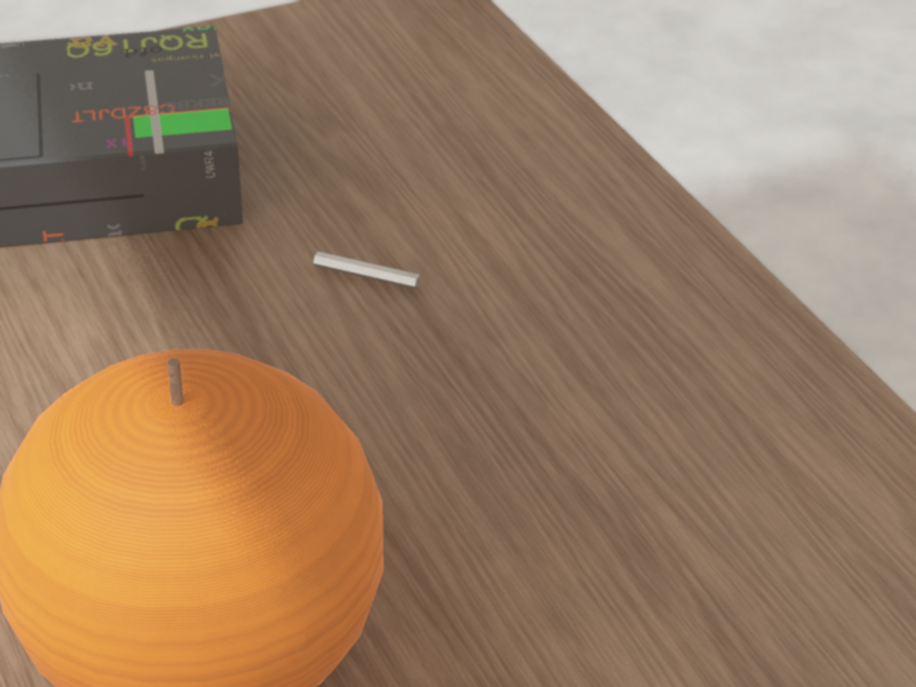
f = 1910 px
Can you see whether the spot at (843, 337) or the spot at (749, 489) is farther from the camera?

The spot at (843, 337) is farther.

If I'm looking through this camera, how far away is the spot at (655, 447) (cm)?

Its depth is about 48.6 centimeters.

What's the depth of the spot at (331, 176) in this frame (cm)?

About 58.3 centimeters from the camera.

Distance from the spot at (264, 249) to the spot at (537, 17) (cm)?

approx 73.6 centimeters

